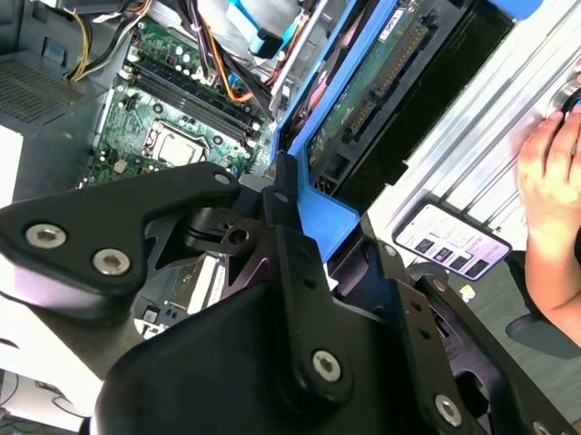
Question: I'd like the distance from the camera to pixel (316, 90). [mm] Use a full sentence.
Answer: The camera sees pixel (316, 90) at a depth of 195 millimetres.

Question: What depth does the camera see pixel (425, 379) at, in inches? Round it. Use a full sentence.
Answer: Along the camera's viewing axis, pixel (425, 379) is 3 inches out.

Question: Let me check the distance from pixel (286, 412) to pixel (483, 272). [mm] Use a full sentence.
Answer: The distance of pixel (286, 412) from pixel (483, 272) is about 558 millimetres.

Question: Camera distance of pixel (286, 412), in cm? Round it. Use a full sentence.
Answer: The distance from the camera to pixel (286, 412) is 6 centimetres.

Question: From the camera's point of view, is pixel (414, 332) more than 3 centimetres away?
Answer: Yes

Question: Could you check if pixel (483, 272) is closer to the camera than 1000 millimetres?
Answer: Yes

